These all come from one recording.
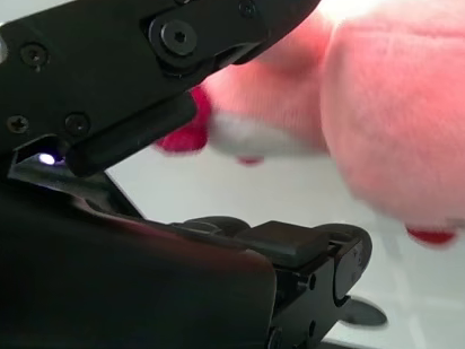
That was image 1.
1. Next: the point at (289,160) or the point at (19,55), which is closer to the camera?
The point at (19,55)
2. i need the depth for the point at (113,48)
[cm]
Around 7.6 cm
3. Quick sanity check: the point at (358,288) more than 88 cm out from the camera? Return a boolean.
False
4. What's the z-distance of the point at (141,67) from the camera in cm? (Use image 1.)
Around 7.9 cm
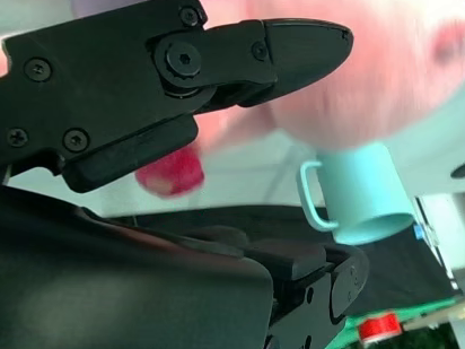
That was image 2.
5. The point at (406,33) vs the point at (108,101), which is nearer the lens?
The point at (108,101)
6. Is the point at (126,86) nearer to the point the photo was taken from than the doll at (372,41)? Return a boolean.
True
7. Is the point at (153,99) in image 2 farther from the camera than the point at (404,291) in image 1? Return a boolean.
False
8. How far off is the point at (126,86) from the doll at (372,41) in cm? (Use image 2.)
Around 10.9 cm
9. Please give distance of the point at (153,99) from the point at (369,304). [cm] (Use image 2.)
Around 87.6 cm
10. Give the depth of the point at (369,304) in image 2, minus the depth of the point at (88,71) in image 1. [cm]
79.4 cm
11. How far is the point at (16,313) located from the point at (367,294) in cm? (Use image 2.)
Around 89.2 cm
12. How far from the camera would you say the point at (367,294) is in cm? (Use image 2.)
Around 87.2 cm
